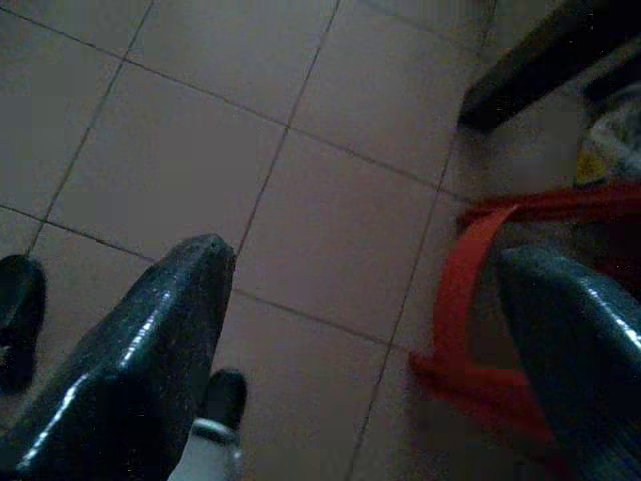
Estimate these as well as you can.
Is the surface at x=602, y=402 less than 10 centimetres out from the lens?
1. No
2. Yes
2.
What's the z-distance of the surface at x=94, y=121 from the camera?
1. 65.6 centimetres
2. 42.9 centimetres
1.
Could you estimate how far the surface at x=44, y=284 is from the camera?
1. 61.5 centimetres
2. 31.2 centimetres
1.
From this vantage point, how far off is the surface at x=590, y=310?
1. 6.6 centimetres
2. 3.6 centimetres
3. 12.2 centimetres
1.
What's the depth to the surface at x=408, y=338?
1. 115.5 centimetres
2. 70.1 centimetres
3. 42.5 centimetres
2.
Estimate the true distance between the surface at x=408, y=338 and the surface at x=614, y=442.
1. 66.2 centimetres
2. 687.7 centimetres
3. 315.1 centimetres
4. 144.4 centimetres
1.
For my depth test, please say which of the surface at x=77, y=206 and the surface at x=614, y=442 is the farther object.
1. the surface at x=77, y=206
2. the surface at x=614, y=442
1.
Could you tell me how far apart the surface at x=77, y=206 and the surface at x=590, y=310 really are?
1. 71.3 centimetres
2. 113.7 centimetres
1.
